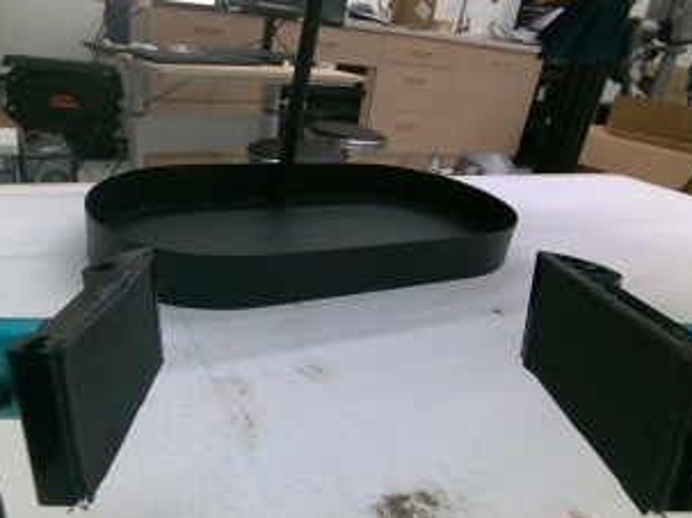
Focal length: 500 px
What's the distance to the point at (x=65, y=117) from the camera position? A rough figure will do.

2.4m

How far from the camera would you say the point at (x=7, y=158) is? A rough figure will do.

1.4m

What's the distance to the point at (x=42, y=302) from the camera position? A rough figure will do.

0.2m

Depth of the point at (x=560, y=439) from the viewer? A rough figure will do.

0.2m

The point at (x=528, y=96) or the point at (x=384, y=30): which one is nearer the camera?

the point at (x=384, y=30)

Give the depth of the point at (x=485, y=165) relative to the camera. A rough figure will do.

3.1m

